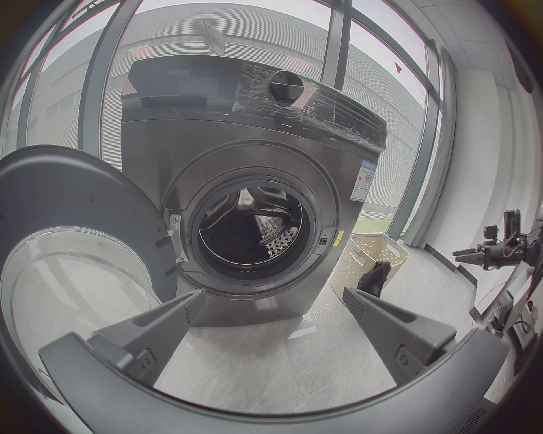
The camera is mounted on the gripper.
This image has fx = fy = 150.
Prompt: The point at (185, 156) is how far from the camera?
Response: 226mm.

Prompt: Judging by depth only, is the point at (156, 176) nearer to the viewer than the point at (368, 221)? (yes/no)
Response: Yes.

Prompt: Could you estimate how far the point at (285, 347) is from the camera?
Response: 488mm.

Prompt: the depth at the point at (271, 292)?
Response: 462mm.

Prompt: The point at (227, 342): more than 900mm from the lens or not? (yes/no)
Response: No.

